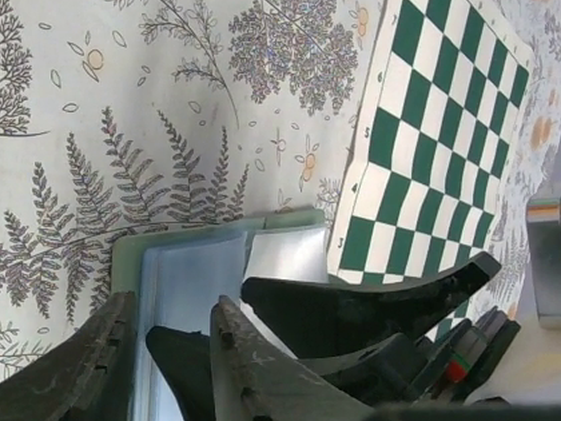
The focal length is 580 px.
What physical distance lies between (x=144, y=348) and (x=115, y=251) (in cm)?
4.8

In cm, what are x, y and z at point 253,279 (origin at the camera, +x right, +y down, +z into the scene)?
(-1.5, 3.7, 30.5)

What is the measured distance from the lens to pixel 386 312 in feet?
0.88

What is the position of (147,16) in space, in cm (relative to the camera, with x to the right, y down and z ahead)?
(-5.4, -7.9, 23.0)

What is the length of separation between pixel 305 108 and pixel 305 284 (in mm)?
103

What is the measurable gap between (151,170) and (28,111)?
6.5 centimetres

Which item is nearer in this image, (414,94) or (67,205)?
(67,205)

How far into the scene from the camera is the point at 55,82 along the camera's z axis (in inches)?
7.89

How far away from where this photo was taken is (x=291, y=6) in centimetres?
30.7

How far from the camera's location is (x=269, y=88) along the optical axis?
30.3 centimetres

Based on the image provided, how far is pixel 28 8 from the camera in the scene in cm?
18.7

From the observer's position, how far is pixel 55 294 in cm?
21.6

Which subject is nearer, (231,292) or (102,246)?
(102,246)

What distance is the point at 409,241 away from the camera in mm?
484

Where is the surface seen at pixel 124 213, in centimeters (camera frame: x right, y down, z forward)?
(-6.6, 0.1, 23.8)

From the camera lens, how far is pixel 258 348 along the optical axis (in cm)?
10.3

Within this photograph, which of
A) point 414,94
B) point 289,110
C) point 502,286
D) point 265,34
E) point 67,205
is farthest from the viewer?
point 502,286

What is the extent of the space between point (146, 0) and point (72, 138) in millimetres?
64

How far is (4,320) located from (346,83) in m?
0.25

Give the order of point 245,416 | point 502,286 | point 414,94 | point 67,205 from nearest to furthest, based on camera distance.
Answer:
point 245,416, point 67,205, point 414,94, point 502,286

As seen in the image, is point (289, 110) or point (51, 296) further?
point (289, 110)

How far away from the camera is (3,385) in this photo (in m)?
0.08

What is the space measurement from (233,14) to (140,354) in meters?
0.16
